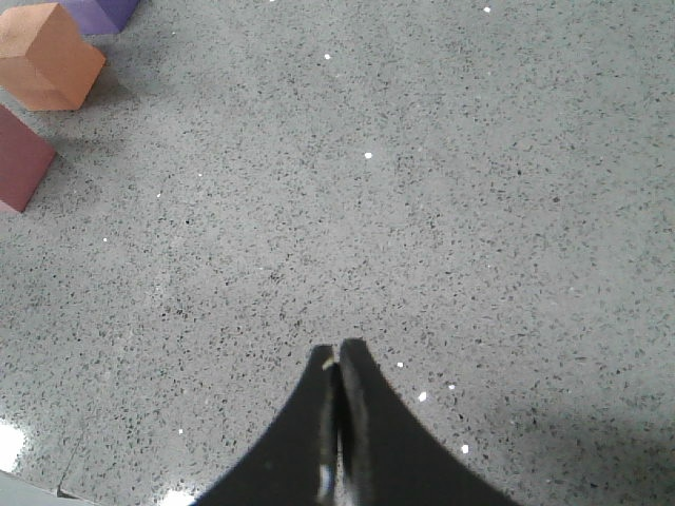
<question>Is pixel (104, 385) less than 20 cm from the camera?</question>
<answer>no</answer>
<question>Is pixel (18, 236) less than 20 cm from the camera?</question>
<answer>no</answer>
<question>Is pixel (237, 102) less than 30 cm from the camera?</question>
<answer>no</answer>
